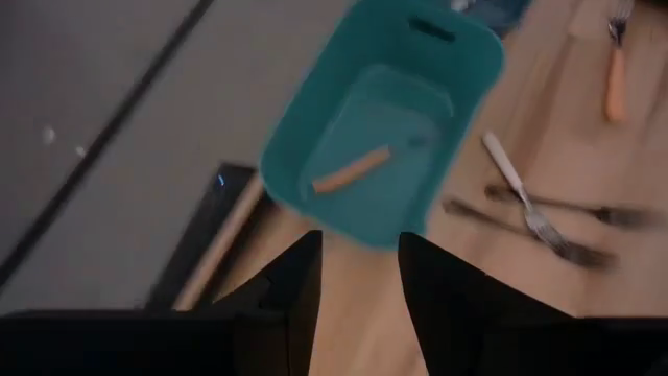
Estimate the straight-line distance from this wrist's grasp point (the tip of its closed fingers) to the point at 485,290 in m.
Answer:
0.05

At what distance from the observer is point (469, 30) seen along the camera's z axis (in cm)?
37.5

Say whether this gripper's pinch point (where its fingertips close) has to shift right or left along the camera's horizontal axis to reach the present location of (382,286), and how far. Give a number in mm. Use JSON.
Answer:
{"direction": "right", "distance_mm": 47}

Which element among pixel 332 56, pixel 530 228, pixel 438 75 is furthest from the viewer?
pixel 438 75

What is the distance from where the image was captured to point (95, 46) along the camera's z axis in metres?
1.55

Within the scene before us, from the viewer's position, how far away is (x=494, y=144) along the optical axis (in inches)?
17.67

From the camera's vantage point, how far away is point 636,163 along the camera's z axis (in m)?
0.44

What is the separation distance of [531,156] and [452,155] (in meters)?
0.14

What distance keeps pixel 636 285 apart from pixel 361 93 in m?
0.42

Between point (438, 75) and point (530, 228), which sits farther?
point (438, 75)

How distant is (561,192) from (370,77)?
0.974 ft

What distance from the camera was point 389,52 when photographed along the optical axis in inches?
18.12

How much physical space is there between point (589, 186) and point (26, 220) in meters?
1.83

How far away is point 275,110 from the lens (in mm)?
1416

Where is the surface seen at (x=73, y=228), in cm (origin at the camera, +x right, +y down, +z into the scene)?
(-104.8, 14.6, 133.3)

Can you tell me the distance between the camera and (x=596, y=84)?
0.47 m

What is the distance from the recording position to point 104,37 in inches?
61.41

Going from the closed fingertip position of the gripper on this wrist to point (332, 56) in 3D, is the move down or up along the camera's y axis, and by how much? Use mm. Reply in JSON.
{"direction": "up", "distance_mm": 177}

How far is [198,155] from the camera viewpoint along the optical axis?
4.545 ft

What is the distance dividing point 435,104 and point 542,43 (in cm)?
19.0

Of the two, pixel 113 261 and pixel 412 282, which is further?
pixel 113 261

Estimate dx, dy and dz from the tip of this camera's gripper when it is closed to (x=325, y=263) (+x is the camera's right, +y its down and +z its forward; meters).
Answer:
(-0.024, 0.072, 0.319)

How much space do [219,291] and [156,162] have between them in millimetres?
1158

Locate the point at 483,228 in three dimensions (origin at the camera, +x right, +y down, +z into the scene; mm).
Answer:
(188, 47, 429)

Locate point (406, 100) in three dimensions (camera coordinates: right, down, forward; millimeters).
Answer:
(98, -127, 473)

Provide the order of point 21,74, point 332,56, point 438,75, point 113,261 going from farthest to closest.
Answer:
point 21,74 > point 113,261 > point 438,75 > point 332,56

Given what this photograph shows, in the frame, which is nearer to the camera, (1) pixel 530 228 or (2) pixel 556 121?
(1) pixel 530 228
